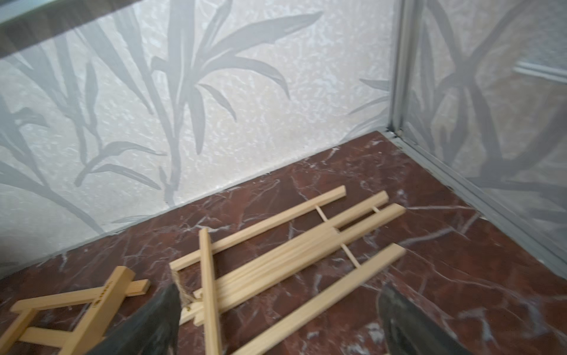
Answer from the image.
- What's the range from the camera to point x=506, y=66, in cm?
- ~26.9 centimeters
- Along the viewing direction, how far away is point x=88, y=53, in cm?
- ~32.9 centimeters
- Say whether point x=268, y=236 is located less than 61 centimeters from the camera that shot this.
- yep
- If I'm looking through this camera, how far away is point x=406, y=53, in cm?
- ~39.6 centimeters
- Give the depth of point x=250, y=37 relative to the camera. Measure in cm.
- ~36.1 centimeters
